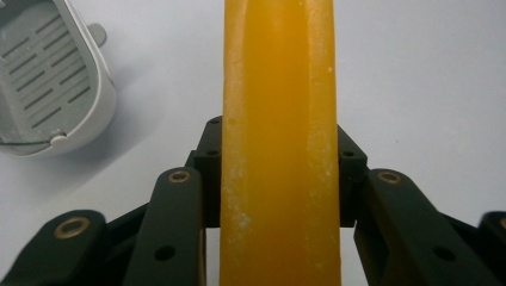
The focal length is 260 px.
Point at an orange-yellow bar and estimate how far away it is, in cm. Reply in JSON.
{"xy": [279, 196], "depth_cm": 7.1}
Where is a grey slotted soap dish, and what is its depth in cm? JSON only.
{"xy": [56, 88], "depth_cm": 18.2}
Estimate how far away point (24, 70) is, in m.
0.189
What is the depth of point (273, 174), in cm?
7.2
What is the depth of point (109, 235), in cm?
6.4
